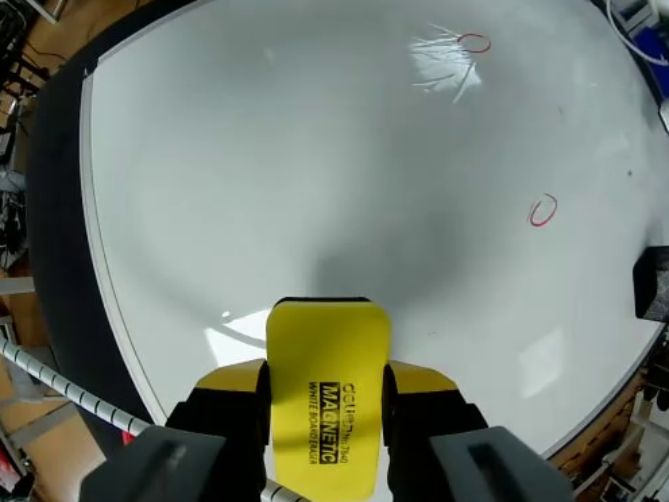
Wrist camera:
Estimate the camera's range to the eraser at 327,417. Answer in cm.
=> Close to 9.3 centimetres.
The eraser at 327,417 from the spot at pixel 497,163, distance in cm?
=> Roughly 20.3 centimetres.
Tell me the distance between the camera and the spot at pixel 494,142. Answer in cm.
=> Approximately 18.6 centimetres.
the spot at pixel 351,46 or the spot at pixel 358,414 nearer to camera
=> The closer one is the spot at pixel 358,414.
Give me the range from the camera to the spot at pixel 370,141. Answer in cm.
=> It's 18.3 centimetres away.
Work out how far the spot at pixel 422,199 is from the camera's viewpoint. Answer in cm.
=> The spot at pixel 422,199 sits about 18.3 centimetres away.
Is the spot at pixel 428,168 less than 25 centimetres out from the lens? Return a boolean.
=> True
distance from camera to the spot at pixel 497,163 in cm?
=> Somewhere near 18.5 centimetres.
